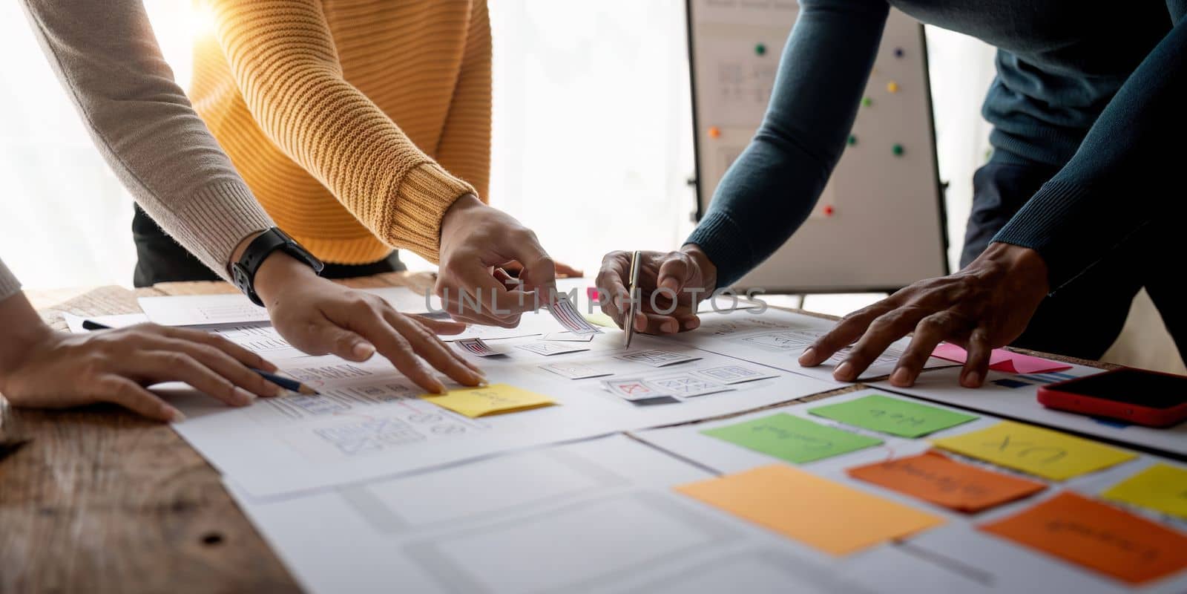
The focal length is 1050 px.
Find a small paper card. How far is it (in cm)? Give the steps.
Location: (947, 482)
Edges: (846, 471), (1044, 487)
Apparent span = sqrt((1044 - 846)**2 + (487 - 471)**2) = 199 px
Actual span ~ 8.2 cm
Distance = focal length * actual span / apparent span = 1050 * 8.2 / 199 = 43.3 cm
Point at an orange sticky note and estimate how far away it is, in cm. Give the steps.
Location: (811, 508)
Edges: (678, 486), (939, 524)
Apparent span = sqrt((939 - 678)**2 + (524 - 486)**2) = 264 px
Actual span ~ 10.2 cm
Distance = focal length * actual span / apparent span = 1050 * 10.2 / 264 = 40.6 cm
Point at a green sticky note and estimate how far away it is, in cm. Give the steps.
Location: (792, 439)
Edges: (702, 431), (878, 443)
Apparent span = sqrt((878 - 702)**2 + (443 - 431)**2) = 176 px
Actual span ~ 8.2 cm
Distance = focal length * actual span / apparent span = 1050 * 8.2 / 176 = 48.9 cm
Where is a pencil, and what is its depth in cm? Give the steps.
Location: (262, 374)
Edges: (82, 322), (320, 393)
Apparent span = sqrt((320 - 82)**2 + (393 - 322)**2) = 248 px
Actual span ~ 13.0 cm
Distance = focal length * actual span / apparent span = 1050 * 13.0 / 248 = 55.0 cm
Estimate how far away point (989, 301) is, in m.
0.641
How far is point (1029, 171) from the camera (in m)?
0.992
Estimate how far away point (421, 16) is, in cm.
94.5
